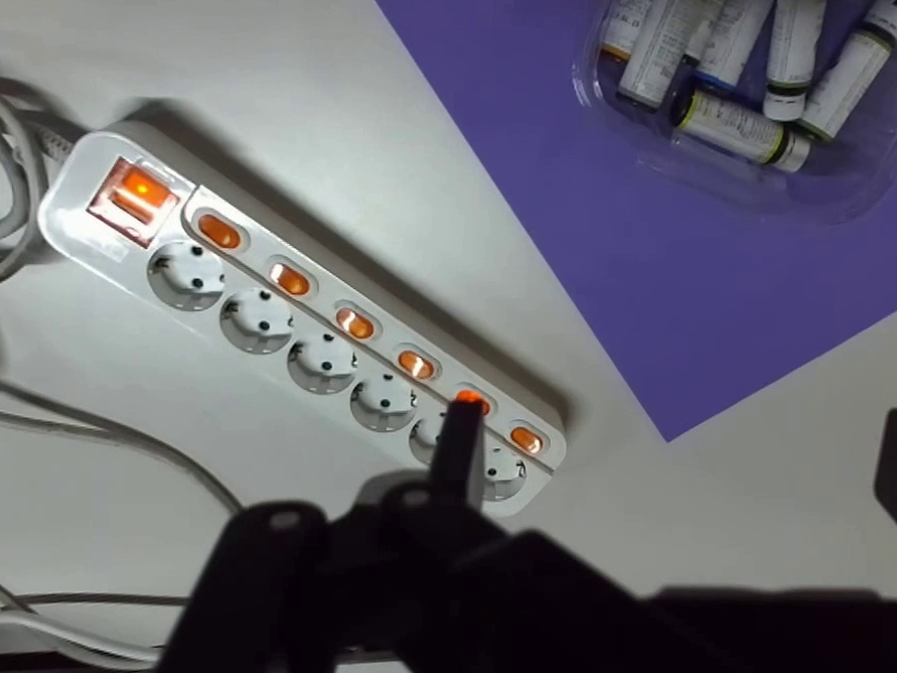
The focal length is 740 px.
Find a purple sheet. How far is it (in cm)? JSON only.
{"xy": [720, 295], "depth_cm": 46.7}
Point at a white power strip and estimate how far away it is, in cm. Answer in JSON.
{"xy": [147, 218], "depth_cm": 37.9}
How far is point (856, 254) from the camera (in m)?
0.46
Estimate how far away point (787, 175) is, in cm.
42.9
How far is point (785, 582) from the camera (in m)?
0.58
